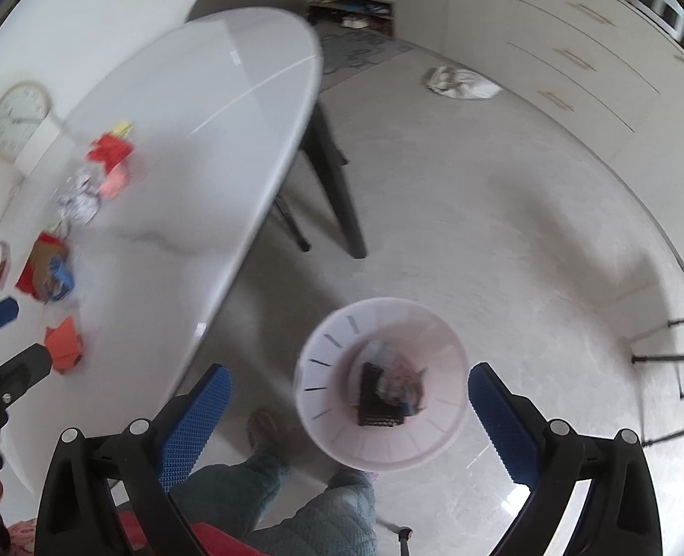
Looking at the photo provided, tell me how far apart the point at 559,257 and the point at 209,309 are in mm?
1194

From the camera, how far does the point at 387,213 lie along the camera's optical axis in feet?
3.44

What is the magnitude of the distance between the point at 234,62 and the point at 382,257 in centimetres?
78.0

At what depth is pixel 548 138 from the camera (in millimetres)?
1093

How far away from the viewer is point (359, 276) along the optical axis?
986mm

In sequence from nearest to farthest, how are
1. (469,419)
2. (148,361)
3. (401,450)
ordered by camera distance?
1. (148,361)
2. (401,450)
3. (469,419)

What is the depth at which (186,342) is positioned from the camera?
191 millimetres

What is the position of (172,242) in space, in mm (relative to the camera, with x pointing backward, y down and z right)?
(-222, -32, -148)

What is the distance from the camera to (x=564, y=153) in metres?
1.05

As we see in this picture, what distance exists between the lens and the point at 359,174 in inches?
44.38

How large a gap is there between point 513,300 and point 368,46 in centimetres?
183.3

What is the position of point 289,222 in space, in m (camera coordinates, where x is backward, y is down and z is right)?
(-0.905, -0.179, -0.167)

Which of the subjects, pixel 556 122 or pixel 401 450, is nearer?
pixel 401 450

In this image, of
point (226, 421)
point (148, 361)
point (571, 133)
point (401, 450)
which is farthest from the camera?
point (571, 133)

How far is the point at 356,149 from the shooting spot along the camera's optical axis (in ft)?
3.85

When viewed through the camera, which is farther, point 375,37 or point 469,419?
point 375,37

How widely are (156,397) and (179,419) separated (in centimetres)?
15.5

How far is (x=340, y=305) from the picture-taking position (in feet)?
3.15

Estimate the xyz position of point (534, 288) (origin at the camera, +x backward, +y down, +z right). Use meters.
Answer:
(-0.886, 0.033, 0.700)

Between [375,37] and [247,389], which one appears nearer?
[247,389]

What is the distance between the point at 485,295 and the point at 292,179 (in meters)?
0.88

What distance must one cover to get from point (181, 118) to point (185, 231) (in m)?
0.19

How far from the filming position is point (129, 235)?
0.24 meters
